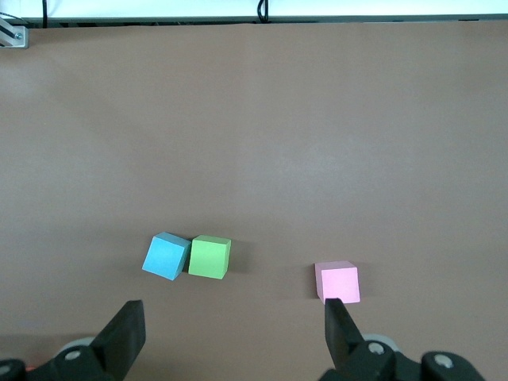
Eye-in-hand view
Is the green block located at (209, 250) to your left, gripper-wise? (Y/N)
Y
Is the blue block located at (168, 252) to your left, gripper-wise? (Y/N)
Y
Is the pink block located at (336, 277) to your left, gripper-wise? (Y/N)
N
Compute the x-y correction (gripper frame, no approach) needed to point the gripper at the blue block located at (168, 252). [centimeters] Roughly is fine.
Left: 14 centimeters; down: 9 centimeters
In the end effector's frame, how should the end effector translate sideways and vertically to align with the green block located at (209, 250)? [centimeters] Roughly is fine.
Left: 7 centimeters; down: 8 centimeters
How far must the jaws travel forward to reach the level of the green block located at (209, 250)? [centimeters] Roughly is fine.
Roughly 35 centimeters
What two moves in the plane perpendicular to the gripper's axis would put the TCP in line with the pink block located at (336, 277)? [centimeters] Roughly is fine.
Right: 15 centimeters; down: 13 centimeters
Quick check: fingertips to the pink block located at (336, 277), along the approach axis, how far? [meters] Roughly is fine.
Roughly 0.35 meters
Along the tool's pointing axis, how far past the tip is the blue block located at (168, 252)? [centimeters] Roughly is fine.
Roughly 36 centimeters
